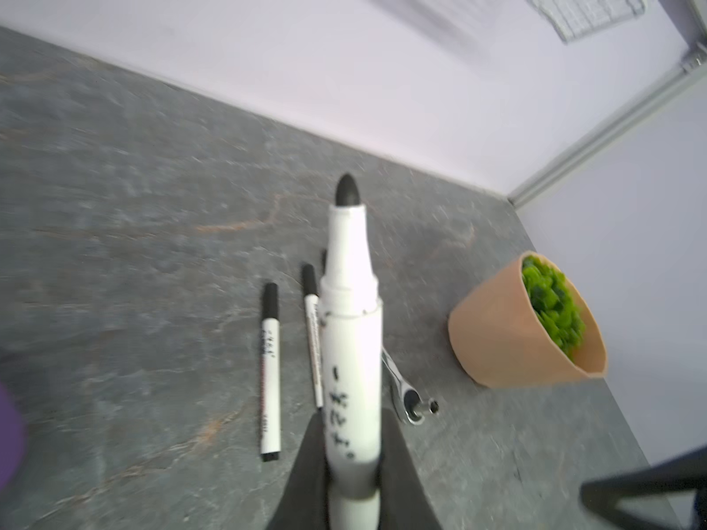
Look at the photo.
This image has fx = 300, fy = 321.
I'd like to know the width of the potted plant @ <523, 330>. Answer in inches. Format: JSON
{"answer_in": 6.4}
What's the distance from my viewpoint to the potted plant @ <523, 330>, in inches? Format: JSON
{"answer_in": 11.7}
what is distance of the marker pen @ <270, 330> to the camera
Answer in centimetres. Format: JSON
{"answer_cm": 26.7}
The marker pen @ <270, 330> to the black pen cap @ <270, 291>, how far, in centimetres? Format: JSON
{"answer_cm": 3.7}
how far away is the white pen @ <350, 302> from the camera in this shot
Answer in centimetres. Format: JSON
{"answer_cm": 5.7}
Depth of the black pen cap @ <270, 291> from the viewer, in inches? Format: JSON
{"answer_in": 11.3}
